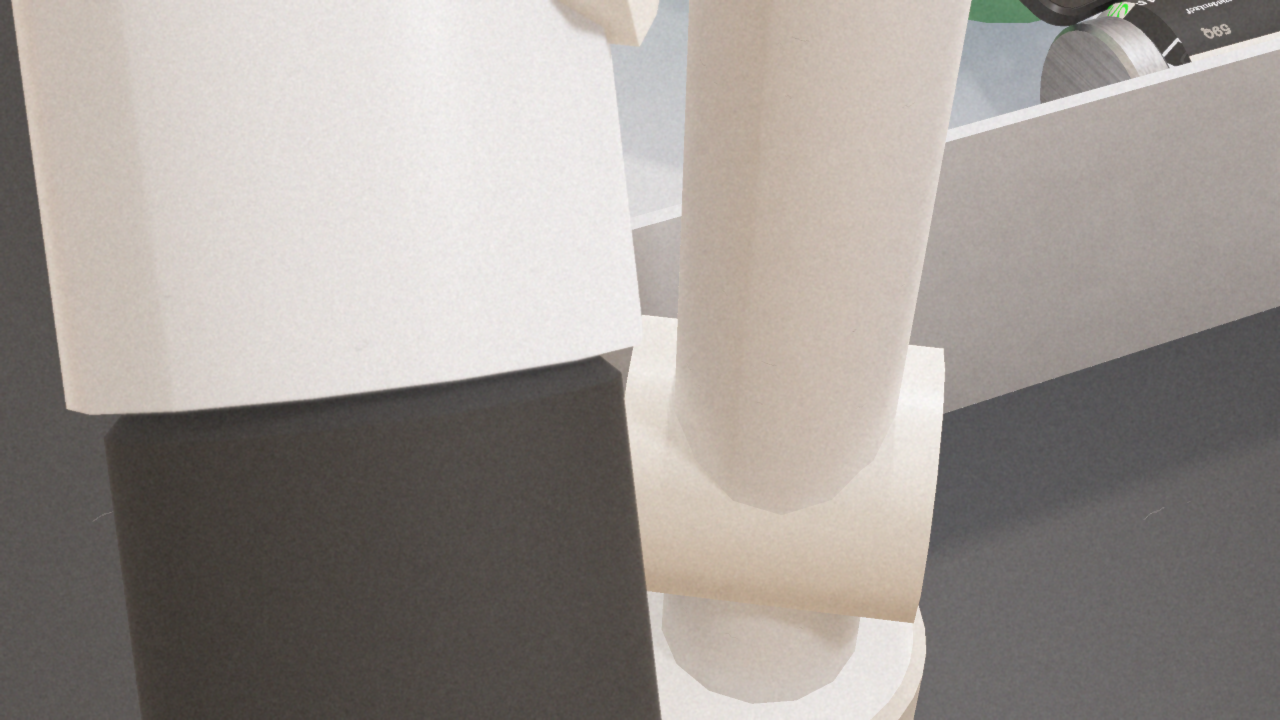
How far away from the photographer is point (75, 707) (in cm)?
62.3

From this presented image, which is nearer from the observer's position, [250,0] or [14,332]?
[250,0]

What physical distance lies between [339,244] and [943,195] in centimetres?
47.0

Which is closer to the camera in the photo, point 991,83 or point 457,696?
point 457,696

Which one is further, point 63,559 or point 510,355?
point 63,559

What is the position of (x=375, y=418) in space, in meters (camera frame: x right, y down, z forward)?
(-0.022, 0.005, 0.185)

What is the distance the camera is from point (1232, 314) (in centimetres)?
74.1

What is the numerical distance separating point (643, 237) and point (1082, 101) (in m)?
0.138

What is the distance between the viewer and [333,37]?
17.9cm

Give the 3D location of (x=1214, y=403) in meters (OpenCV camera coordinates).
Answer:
(0.187, 0.014, 0.717)

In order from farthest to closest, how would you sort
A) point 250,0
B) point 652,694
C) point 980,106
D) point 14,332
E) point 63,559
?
point 980,106, point 14,332, point 63,559, point 652,694, point 250,0

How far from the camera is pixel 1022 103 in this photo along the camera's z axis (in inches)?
32.14

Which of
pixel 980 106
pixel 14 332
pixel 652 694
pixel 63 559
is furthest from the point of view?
pixel 980 106

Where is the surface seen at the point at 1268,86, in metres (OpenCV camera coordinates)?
(0.189, -0.082, 0.663)

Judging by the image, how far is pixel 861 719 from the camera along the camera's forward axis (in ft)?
1.922

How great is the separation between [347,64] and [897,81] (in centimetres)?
24.1

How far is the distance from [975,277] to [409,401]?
1.634ft

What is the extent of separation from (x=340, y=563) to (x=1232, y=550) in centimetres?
53.3

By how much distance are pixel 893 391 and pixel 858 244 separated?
74mm

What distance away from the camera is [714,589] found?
0.545 meters

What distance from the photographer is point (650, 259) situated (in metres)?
0.602

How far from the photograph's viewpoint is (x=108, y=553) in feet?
2.172

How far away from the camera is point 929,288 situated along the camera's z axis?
2.173 ft
